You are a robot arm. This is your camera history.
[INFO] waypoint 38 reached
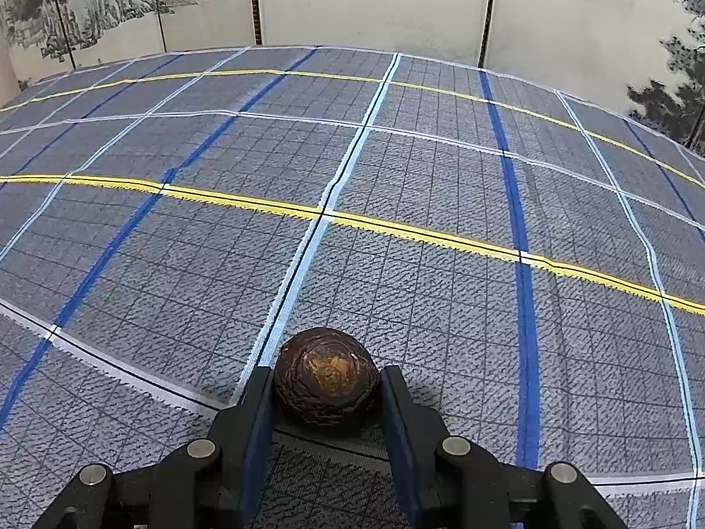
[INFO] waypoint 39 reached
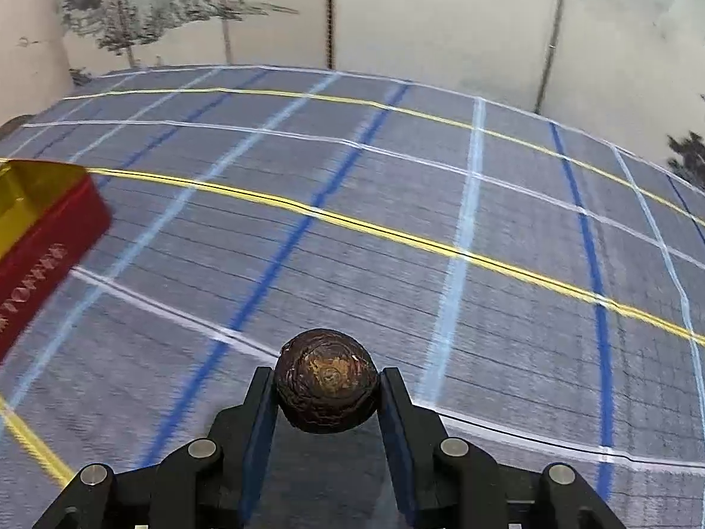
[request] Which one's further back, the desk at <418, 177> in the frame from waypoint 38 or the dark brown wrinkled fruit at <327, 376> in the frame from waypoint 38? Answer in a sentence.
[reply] Of the pair the desk at <418, 177> in the frame from waypoint 38 and the dark brown wrinkled fruit at <327, 376> in the frame from waypoint 38, the one farther out is the desk.
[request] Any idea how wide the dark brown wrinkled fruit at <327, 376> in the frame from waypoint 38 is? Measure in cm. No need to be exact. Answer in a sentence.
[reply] Measured across, the dark brown wrinkled fruit at <327, 376> in the frame from waypoint 38 comes to 3 centimeters.
